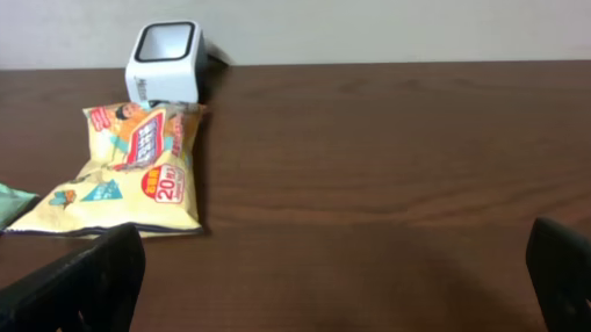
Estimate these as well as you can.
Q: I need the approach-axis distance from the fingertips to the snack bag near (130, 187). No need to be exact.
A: 7 in.
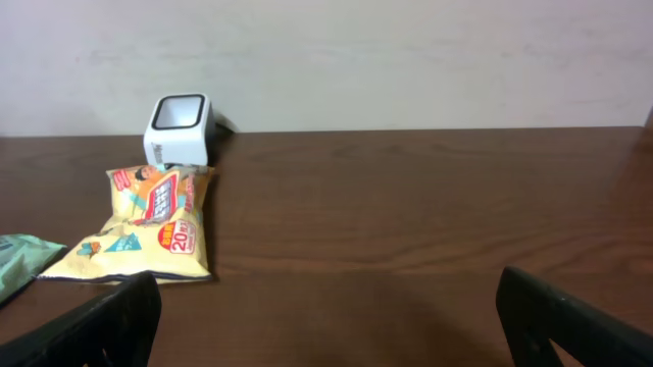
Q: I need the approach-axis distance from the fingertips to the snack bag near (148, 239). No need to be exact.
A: 7 in.
